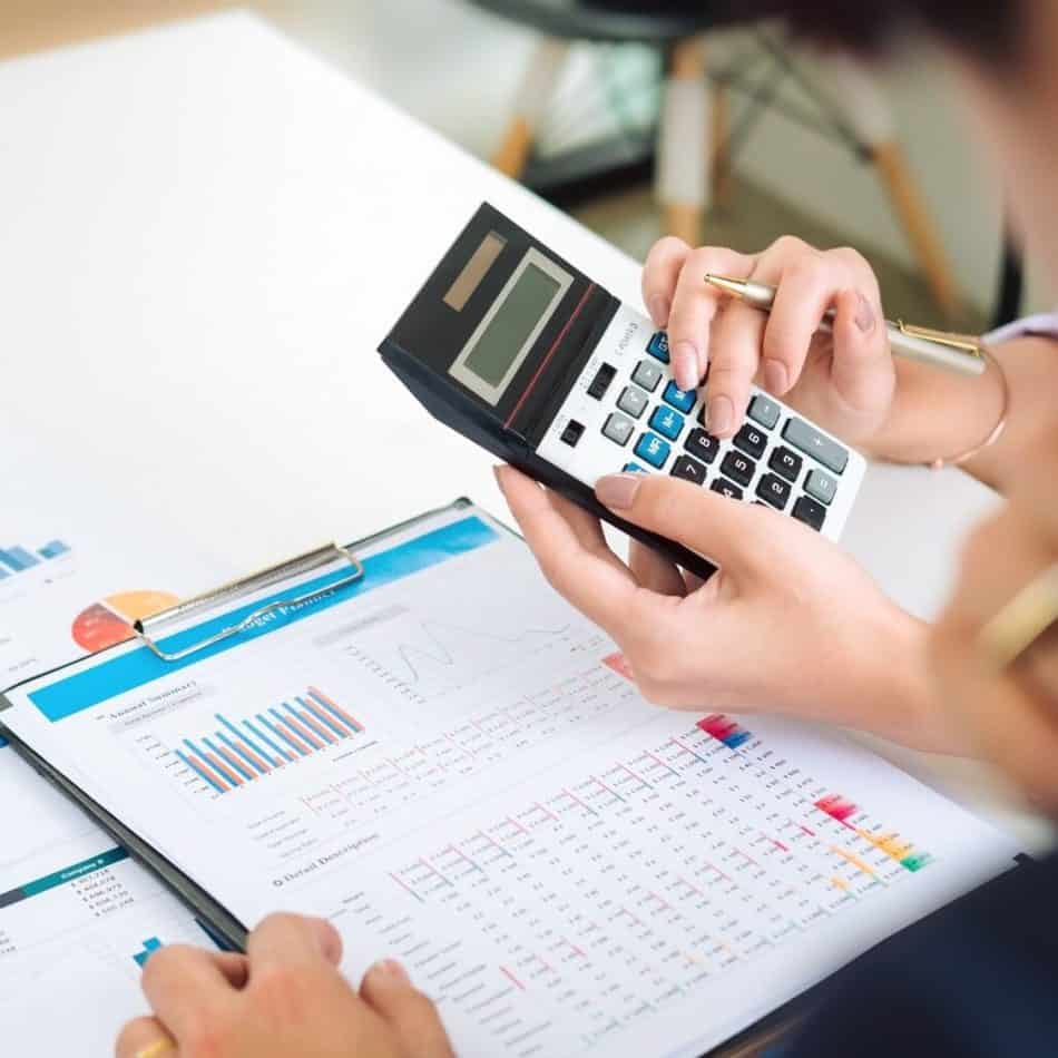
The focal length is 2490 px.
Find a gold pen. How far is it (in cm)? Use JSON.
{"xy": [899, 331], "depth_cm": 101.3}
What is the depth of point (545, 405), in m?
0.921
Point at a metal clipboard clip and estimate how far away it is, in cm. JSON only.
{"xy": [248, 588], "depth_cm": 95.2}
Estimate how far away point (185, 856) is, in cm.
84.8
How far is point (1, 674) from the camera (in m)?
0.938
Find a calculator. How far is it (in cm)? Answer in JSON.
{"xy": [593, 390], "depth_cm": 93.6}
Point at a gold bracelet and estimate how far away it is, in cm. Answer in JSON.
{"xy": [995, 431], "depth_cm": 107.8}
